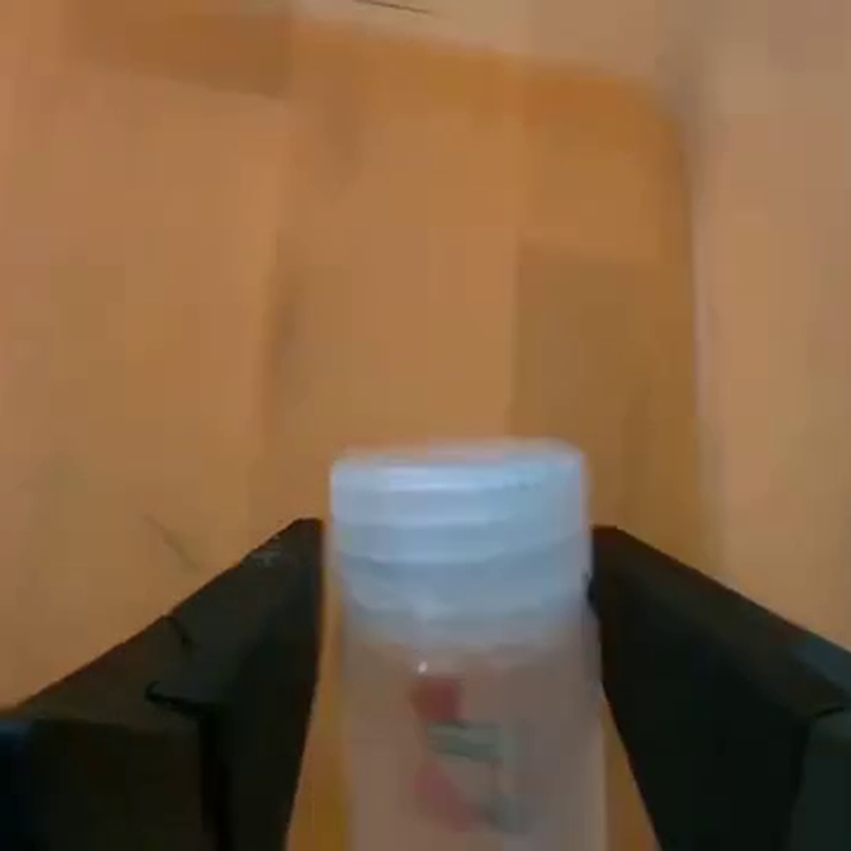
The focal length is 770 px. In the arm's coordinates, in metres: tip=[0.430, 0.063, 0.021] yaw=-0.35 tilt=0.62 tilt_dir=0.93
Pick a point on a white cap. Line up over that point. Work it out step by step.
White cap: pixel (457, 620)
Where the gripper would land: (466, 565)
Offset right in the image ≈ -0.005 m
Offset up in the image ≈ -0.008 m
Image right, in the arm's axes = (cos(yaw), sin(yaw)) = (cos(-0.35), sin(-0.35)) = (0.939, -0.343)
Image up, in the arm's axes = (-sin(yaw), cos(yaw)) = (0.343, 0.939)
Move = offset right × image right + offset up × image up = -0.005 × (0.939, -0.343) + (-0.008) × (0.343, 0.939) = (-0.007, -0.006) m
New position = tip + move = (0.430, 0.063) + (-0.007, -0.006) = (0.423, 0.057) m
Distance to move = √((-0.007)² + (-0.006)²) = 0.009 m
Already lined up (within 0.02 m)? 0.009 < 0.02, so yes
